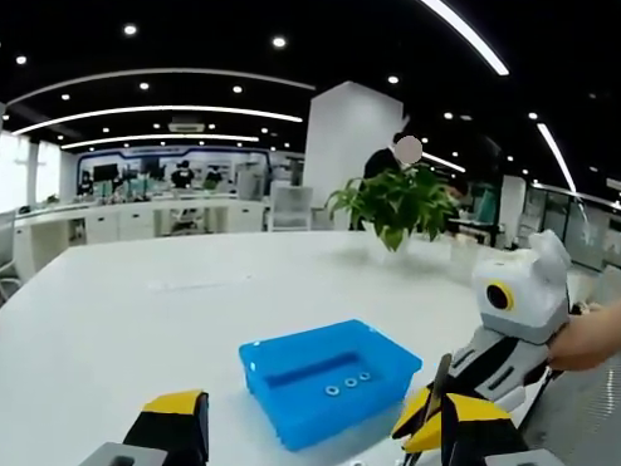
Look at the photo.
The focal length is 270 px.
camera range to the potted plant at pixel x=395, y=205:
695 mm
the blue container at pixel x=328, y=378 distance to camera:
283 mm
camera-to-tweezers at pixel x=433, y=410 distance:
148 mm
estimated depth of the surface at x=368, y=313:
478 mm
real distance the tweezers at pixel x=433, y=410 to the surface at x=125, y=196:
5684 mm
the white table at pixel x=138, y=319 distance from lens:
371 mm
